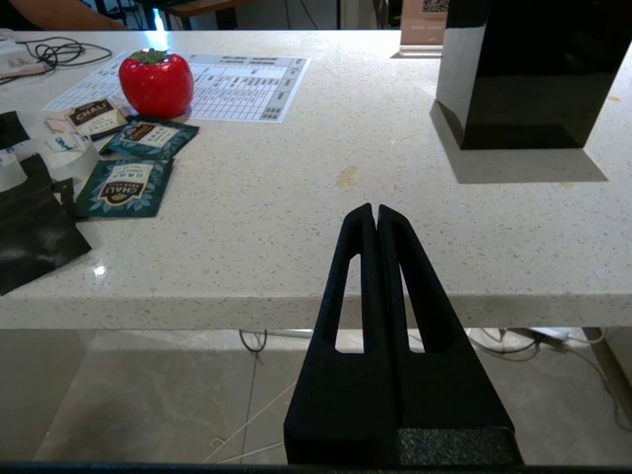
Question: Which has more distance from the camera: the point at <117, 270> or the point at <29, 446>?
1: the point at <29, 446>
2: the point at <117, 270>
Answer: 1

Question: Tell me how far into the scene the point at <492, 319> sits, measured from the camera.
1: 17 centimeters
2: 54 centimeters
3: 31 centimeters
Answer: 3

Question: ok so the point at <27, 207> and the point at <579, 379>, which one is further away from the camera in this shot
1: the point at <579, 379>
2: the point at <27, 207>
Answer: 1

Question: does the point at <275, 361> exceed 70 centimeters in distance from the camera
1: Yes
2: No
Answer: 1

